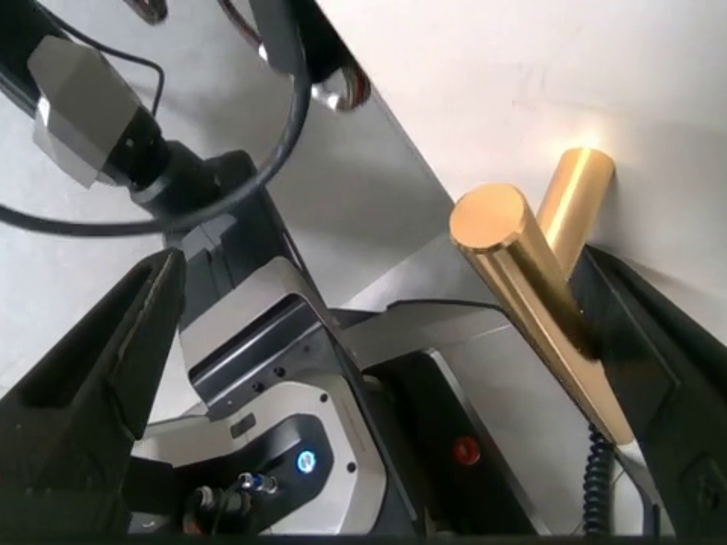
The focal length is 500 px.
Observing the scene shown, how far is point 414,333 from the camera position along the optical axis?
0.517 metres

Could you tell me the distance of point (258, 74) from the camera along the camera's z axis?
0.622 metres

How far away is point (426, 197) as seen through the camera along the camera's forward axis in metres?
0.851

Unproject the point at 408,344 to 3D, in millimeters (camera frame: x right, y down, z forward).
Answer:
(45, 73, 510)

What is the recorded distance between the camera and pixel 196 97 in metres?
0.613

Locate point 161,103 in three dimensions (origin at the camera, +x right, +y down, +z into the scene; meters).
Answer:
(-0.250, -0.209, 0.600)

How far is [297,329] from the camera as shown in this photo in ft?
1.141

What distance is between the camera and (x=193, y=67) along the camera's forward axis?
1.920 ft

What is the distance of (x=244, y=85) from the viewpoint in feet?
2.042

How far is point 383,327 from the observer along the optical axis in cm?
52.6

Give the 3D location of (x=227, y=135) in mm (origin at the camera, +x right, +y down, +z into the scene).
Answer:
(-184, -186, 664)

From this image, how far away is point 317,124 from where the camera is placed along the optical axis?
694 mm
